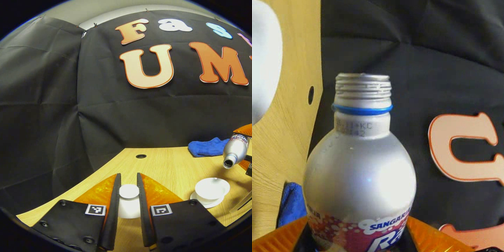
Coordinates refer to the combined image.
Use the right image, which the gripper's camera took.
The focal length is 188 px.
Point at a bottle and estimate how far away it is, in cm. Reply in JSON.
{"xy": [359, 178], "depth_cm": 7.5}
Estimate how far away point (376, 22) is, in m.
0.61
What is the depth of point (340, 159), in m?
0.08
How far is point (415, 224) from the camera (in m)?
0.12
